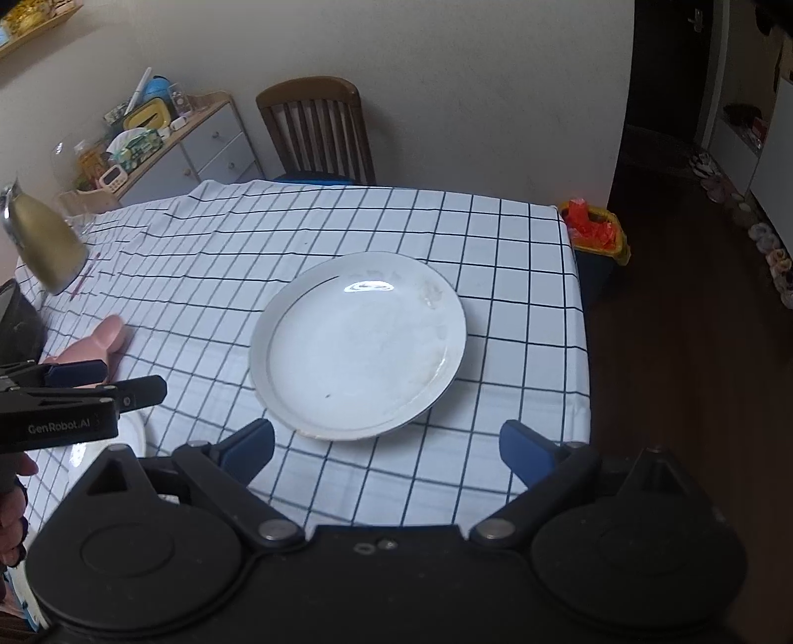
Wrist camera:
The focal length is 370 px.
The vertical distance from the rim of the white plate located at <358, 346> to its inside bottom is 0.032 meters.
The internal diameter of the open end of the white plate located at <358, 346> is 0.192 meters.
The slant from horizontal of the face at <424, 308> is 33 deg.
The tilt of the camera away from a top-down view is 37 deg.
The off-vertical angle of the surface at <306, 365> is 74 deg.
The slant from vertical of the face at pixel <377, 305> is 75 deg.
